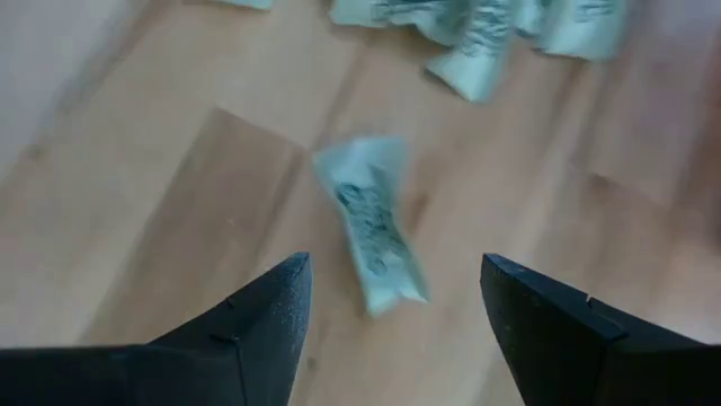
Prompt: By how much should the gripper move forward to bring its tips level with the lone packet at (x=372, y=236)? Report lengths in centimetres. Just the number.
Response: 2.4

